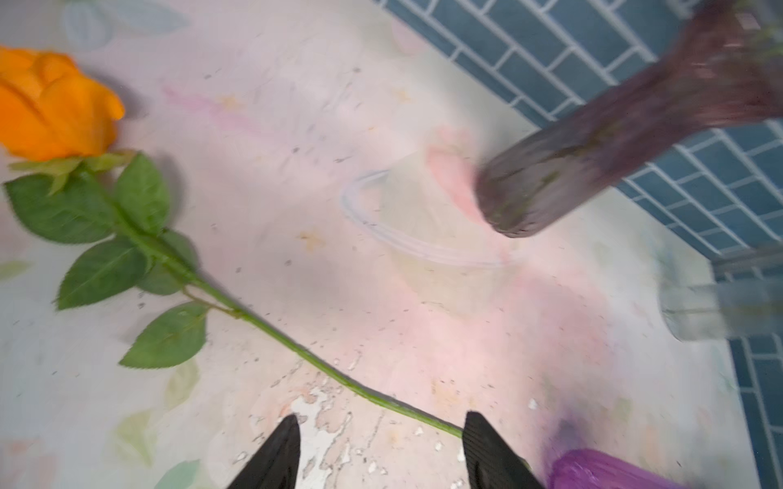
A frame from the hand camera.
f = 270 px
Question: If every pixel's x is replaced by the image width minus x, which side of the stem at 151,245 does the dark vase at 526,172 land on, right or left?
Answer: left

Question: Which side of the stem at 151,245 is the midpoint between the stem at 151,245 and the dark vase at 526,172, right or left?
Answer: right

